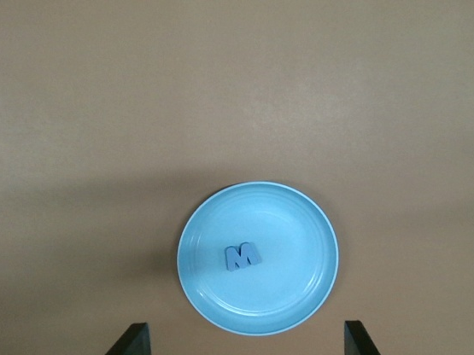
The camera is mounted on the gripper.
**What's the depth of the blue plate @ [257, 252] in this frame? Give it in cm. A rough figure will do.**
42 cm

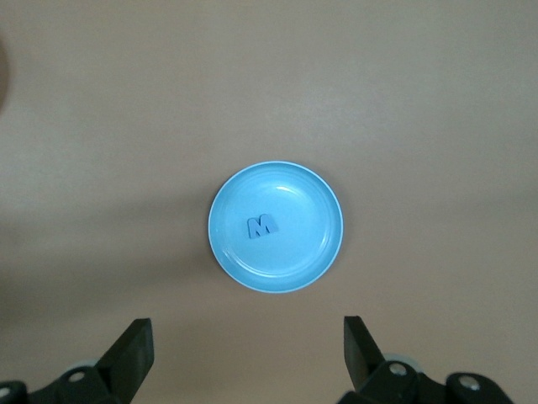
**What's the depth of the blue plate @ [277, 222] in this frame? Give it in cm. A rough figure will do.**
49 cm

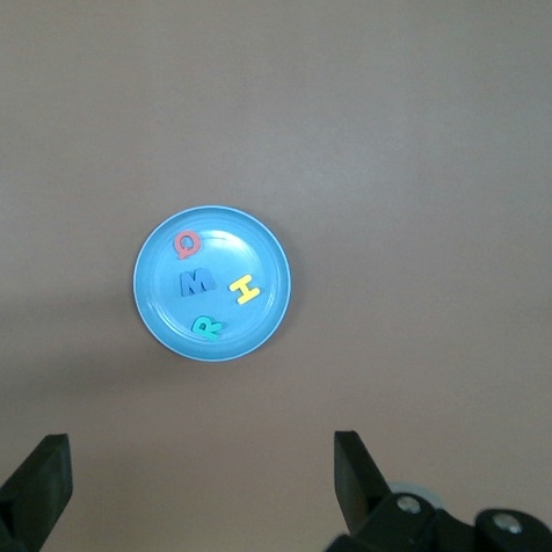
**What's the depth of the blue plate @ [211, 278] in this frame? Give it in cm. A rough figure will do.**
58 cm

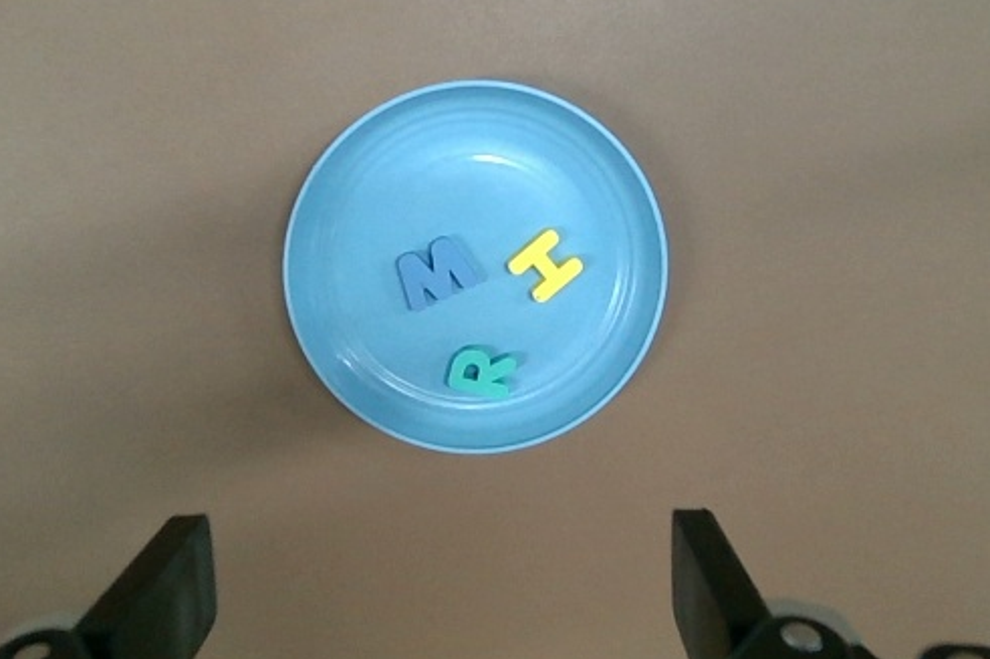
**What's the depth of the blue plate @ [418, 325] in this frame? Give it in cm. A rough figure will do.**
42 cm

